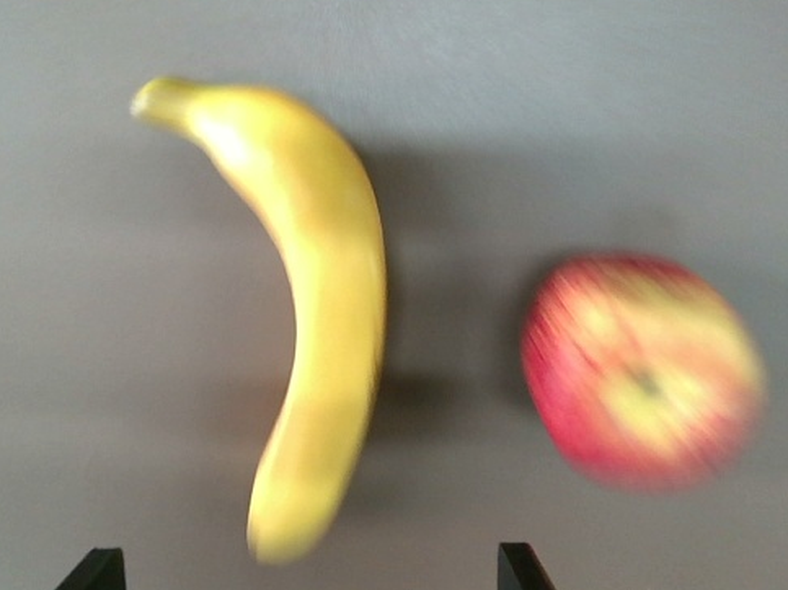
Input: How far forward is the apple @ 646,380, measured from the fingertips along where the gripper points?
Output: 4cm
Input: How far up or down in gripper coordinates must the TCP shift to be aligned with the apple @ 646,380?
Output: up 4cm
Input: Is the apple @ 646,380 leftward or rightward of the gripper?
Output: right
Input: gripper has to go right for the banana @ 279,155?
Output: no
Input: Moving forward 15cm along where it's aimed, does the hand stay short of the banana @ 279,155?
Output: no
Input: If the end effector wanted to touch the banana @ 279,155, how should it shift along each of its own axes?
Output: left 2cm, then up 11cm, then forward 6cm
